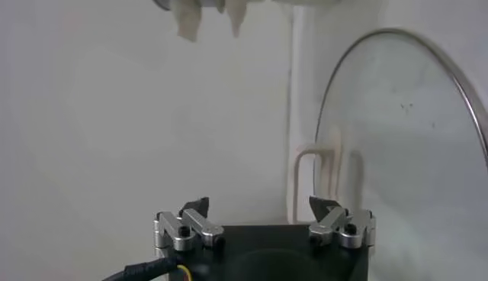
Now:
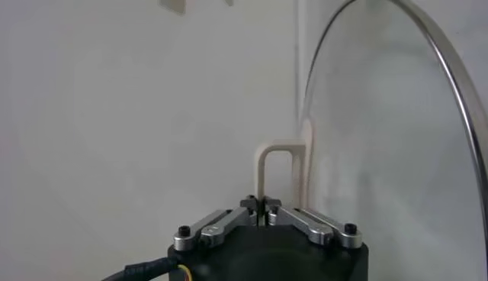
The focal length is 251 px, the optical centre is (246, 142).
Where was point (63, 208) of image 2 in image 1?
[50, 213]
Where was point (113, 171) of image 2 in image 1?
[106, 178]
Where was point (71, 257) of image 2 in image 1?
[51, 264]
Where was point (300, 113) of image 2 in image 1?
[290, 133]
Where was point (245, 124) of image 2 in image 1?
[238, 140]
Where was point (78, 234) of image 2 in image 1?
[62, 240]
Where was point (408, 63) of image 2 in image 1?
[382, 103]
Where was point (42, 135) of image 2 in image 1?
[37, 138]
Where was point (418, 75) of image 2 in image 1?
[389, 113]
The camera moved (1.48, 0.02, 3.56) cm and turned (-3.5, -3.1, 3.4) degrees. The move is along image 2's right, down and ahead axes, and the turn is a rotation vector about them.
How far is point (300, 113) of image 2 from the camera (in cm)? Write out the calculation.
Same point in image 1: (290, 133)
Lens distortion: small
Without the rotation = (290, 133) rotated by (3.5, 3.1, -3.4) degrees = (303, 114)
Disparity in x = 303 - 300 = 3 px, too small to triangulate
Estimated depth ≈ 58.0 cm
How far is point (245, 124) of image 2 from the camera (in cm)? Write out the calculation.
Same point in image 1: (238, 140)
Lens distortion: small
Without the rotation = (238, 140) rotated by (3.5, 3.1, -3.4) degrees = (251, 125)
Disparity in x = 251 - 245 = 6 px, too small to triangulate
Estimated depth ≈ 62.3 cm
